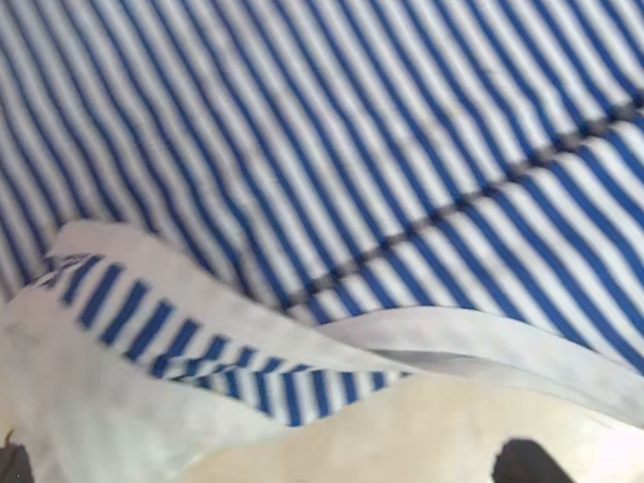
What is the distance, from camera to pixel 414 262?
23.4 centimetres

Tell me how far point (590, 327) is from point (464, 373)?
0.042m

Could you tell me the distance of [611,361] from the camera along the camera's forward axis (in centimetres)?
23.6

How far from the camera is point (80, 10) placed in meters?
0.231

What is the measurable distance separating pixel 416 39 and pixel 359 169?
0.047 metres

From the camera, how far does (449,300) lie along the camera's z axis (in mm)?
235

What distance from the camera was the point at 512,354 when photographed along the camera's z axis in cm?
23.6

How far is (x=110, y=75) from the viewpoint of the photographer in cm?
23.3

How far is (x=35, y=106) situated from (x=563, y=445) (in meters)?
0.207

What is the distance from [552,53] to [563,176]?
0.128 ft

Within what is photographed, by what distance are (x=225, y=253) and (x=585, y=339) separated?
120 millimetres

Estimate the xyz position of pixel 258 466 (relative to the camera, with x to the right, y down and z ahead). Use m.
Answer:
(-0.022, 0.067, 0.239)

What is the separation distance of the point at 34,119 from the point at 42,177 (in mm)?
20

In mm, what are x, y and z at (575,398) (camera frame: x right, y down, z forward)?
(79, 44, 237)

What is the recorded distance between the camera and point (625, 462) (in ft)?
0.782

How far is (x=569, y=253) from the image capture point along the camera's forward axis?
0.233 m

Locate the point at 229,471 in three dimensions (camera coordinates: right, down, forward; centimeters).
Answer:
(-3.2, 6.9, 23.9)

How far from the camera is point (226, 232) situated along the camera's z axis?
235mm
